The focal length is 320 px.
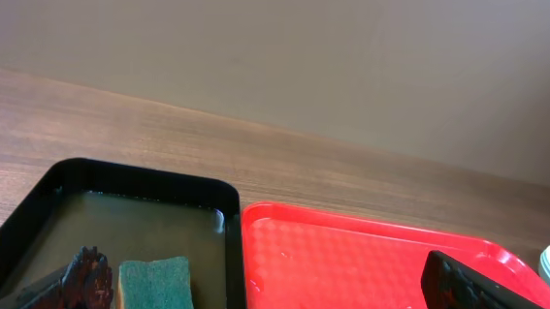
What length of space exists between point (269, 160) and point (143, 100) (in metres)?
0.26

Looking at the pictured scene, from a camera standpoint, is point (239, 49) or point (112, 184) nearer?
point (112, 184)

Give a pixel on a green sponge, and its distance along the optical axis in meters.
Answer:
[154, 293], 0.227 meters

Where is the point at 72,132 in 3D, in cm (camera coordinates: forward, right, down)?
(41.8, -27.6, -3.0)

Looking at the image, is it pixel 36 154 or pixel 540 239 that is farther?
pixel 540 239

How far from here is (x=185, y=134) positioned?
50.5 centimetres

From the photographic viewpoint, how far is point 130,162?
1.310 feet

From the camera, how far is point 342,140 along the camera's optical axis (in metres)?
0.68

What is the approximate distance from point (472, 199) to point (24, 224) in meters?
0.70

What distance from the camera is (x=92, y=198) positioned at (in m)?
0.32

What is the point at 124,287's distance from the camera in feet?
0.73

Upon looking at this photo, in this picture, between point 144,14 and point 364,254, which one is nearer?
point 364,254

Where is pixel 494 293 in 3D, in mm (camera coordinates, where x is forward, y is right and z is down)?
(68, 47, 30)

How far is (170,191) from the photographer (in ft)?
1.12

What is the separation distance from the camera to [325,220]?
1.307 ft

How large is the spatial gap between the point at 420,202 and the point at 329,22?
0.35 m

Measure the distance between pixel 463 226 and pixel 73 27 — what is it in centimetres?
70.8

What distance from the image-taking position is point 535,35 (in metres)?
0.62
